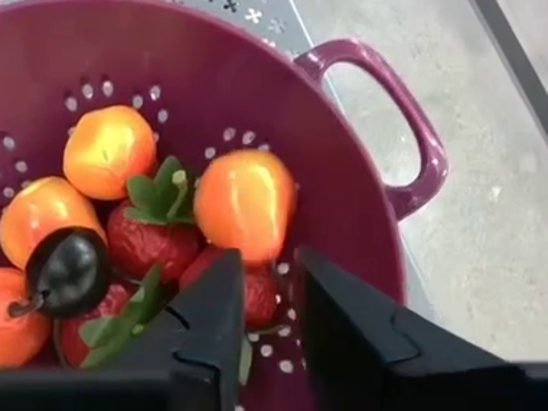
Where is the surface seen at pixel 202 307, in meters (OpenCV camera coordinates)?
(-0.011, 0.016, 0.074)

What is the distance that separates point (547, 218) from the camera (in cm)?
140.2

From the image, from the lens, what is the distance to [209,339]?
6.5cm

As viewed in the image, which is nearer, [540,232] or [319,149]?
[319,149]

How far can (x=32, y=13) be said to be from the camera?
0.12m

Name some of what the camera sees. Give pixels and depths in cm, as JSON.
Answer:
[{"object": "purple colander", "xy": [365, 68], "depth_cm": 13.2}]

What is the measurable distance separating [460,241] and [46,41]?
1333mm

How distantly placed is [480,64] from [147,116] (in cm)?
152.0

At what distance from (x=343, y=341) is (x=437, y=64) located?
4.921ft

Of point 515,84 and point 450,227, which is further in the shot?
point 515,84

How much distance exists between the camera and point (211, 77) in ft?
0.46

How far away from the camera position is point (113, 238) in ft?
0.46

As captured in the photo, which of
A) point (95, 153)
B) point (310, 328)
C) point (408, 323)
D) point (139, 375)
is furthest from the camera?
point (95, 153)

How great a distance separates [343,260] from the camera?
13.7 centimetres

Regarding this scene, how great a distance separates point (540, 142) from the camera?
145.1 cm

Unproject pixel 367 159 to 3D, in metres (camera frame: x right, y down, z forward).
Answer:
(0.024, -0.012, 0.128)

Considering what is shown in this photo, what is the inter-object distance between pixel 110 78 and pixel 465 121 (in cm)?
141.5

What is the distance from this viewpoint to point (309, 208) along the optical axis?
146 mm
